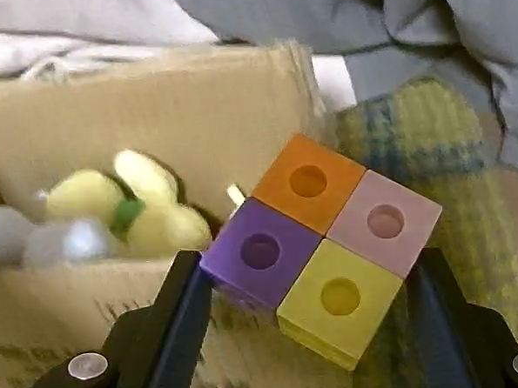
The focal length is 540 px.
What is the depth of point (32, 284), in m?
0.177
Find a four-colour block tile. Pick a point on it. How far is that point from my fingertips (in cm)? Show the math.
Where the fingertips would meet: pixel (310, 273), depth: about 12.9 cm
Four-colour block tile: pixel (258, 256), depth: about 11.1 cm
Ahead = object depth - fingertip depth = 11.1 - 12.9 = -1.8 cm
Right of the fingertips: about -1.1 cm
Down from the fingertips: about -0.9 cm
Total distance = sqrt(ahead^2 + right^2 + down^2) = sqrt((-1.8)^2 + (-1.1)^2 + (-0.9)^2) = 2.3 cm
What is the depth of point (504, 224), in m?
0.367
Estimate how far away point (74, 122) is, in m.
0.308
